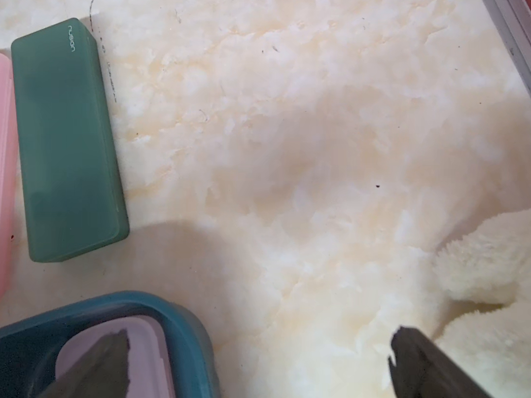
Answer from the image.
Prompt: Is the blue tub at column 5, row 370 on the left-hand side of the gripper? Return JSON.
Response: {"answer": true}

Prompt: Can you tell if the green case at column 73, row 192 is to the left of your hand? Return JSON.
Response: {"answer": true}

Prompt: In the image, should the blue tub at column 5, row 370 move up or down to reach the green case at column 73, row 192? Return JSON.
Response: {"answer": "up"}

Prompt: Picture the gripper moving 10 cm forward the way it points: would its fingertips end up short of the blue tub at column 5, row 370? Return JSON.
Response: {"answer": false}

